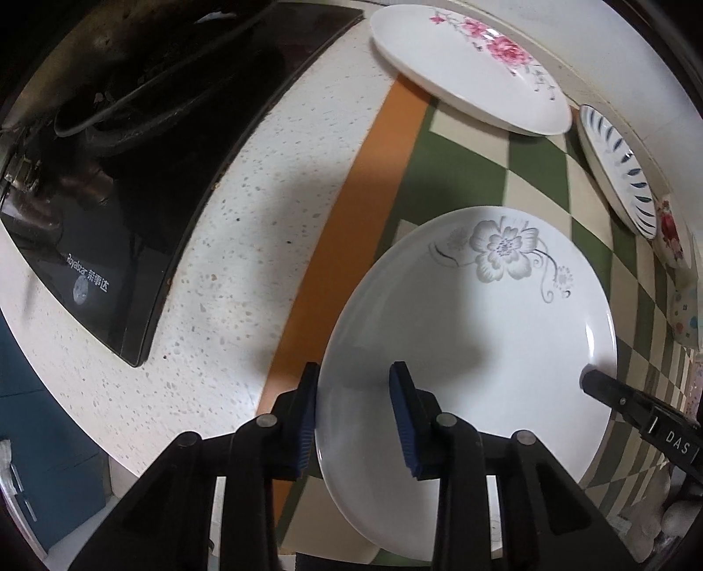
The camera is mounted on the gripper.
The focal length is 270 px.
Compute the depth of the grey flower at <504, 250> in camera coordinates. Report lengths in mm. Measured from the camera, the grey flower at <504, 250> is 139 millimeters away.
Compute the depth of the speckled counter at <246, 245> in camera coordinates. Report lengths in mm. Measured from the camera, the speckled counter at <246, 245> is 132 millimeters away.
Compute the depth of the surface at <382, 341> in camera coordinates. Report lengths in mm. Measured from the camera, the surface at <382, 341> is 123 millimeters away.
